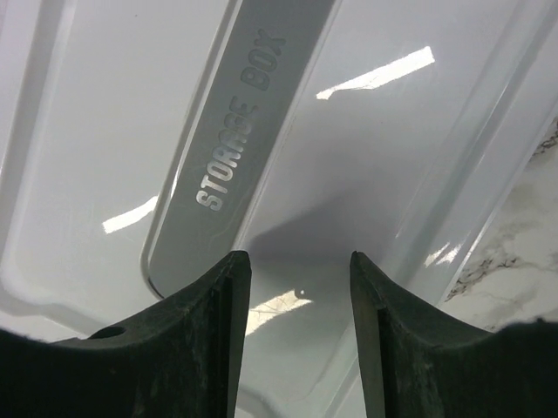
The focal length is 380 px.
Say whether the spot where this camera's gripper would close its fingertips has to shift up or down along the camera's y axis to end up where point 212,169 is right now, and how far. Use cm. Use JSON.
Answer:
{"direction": "up", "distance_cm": 3.6}

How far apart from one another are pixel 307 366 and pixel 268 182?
0.283ft

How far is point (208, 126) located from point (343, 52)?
5.9 centimetres

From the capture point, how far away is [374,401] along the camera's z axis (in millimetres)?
91

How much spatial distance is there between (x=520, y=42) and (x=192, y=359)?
0.148 metres

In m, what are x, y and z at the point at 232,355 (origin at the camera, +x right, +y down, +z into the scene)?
(-0.014, 0.045, 0.118)

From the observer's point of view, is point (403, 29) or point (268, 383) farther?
point (268, 383)

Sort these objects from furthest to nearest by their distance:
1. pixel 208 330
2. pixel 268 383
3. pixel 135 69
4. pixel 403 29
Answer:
1. pixel 268 383
2. pixel 135 69
3. pixel 403 29
4. pixel 208 330

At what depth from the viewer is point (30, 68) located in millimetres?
166

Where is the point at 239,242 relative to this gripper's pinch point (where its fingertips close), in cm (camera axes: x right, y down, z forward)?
(-2.4, -0.6, 1.2)

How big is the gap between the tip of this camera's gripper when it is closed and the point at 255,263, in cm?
2.2

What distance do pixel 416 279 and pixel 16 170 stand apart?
0.183 m

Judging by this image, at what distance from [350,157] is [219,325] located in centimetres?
8.0

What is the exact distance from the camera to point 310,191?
5.95 inches

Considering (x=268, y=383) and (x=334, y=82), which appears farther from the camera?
(x=268, y=383)

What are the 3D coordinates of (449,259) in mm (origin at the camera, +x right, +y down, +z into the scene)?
(72, 22, 154)

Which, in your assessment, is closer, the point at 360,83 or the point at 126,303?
the point at 360,83

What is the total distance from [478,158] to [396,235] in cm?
4.4

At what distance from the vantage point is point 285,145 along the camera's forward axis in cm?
14.9

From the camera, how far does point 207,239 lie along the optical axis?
16.3cm

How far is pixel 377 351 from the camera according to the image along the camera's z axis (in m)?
0.085

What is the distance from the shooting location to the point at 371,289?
0.326 feet

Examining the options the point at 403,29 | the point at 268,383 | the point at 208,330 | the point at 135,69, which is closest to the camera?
the point at 208,330

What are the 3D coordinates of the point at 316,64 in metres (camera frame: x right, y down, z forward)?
(0.014, -0.054, 0.140)

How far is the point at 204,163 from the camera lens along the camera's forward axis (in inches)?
6.15

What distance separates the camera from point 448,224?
15.0 centimetres

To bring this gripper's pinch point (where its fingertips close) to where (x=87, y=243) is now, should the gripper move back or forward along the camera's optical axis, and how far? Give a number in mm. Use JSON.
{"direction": "forward", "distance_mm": 25}
